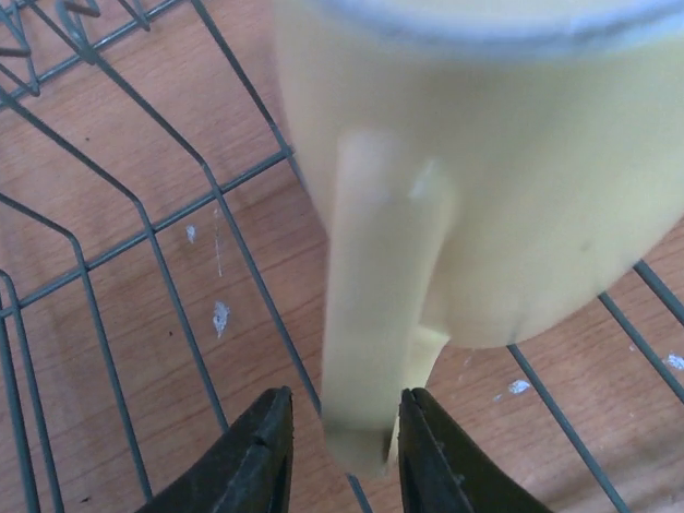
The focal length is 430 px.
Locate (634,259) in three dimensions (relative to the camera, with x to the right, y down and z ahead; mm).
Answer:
(95, 1, 138)

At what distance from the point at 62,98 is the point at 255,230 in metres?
0.13

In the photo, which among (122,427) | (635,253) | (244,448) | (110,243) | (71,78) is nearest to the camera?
(244,448)

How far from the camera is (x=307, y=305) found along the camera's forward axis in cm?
15.8

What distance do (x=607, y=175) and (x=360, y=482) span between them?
116 millimetres

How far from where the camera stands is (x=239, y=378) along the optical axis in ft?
0.51

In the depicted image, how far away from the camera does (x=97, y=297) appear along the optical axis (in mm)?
176

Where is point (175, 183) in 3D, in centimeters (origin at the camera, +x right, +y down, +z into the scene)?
(-7.2, -3.1, 18.4)

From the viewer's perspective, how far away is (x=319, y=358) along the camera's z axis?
0.15 meters

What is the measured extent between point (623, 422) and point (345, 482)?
8.9cm

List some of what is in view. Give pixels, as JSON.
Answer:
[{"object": "mug", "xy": [507, 181]}]

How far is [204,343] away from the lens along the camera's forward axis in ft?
0.53

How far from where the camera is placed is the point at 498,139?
9.4 centimetres

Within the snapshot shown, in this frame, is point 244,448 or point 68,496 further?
point 68,496

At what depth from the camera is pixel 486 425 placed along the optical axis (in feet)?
0.45

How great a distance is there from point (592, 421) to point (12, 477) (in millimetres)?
210

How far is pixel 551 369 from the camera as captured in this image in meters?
0.14

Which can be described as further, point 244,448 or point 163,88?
point 163,88
